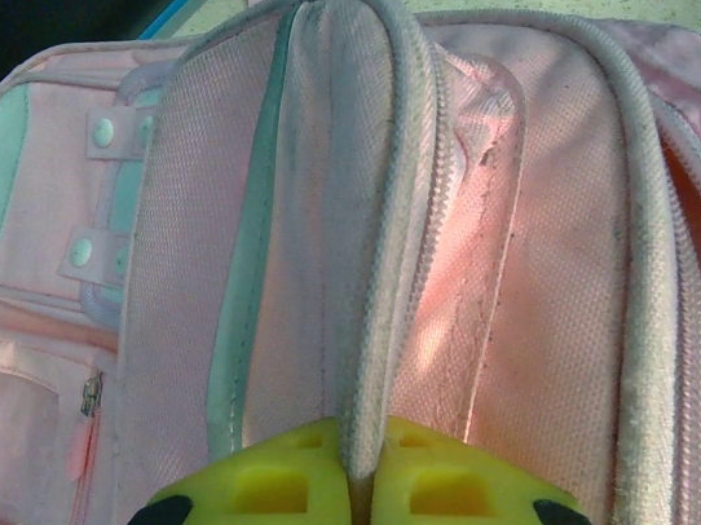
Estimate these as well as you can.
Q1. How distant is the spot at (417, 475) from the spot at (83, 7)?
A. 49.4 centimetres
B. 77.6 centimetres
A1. A

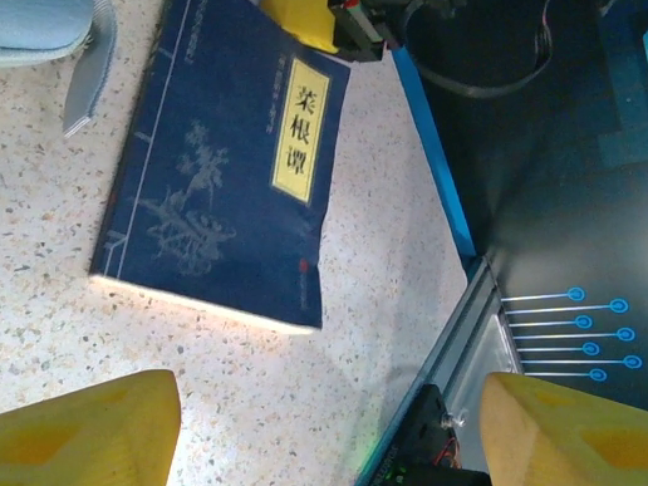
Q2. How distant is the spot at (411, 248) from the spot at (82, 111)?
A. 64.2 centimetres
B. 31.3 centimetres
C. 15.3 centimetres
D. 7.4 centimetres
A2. B

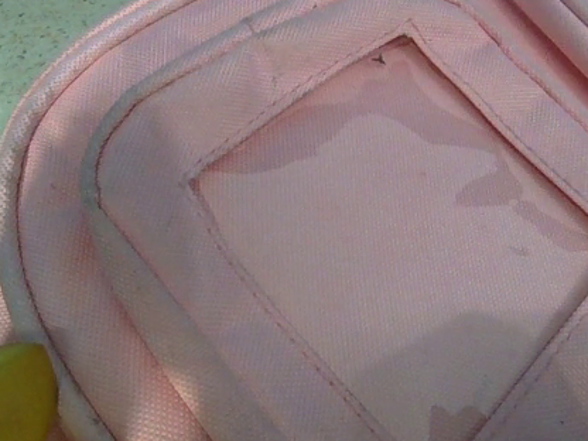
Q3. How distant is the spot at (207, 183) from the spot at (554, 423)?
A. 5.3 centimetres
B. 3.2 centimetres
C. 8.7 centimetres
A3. C

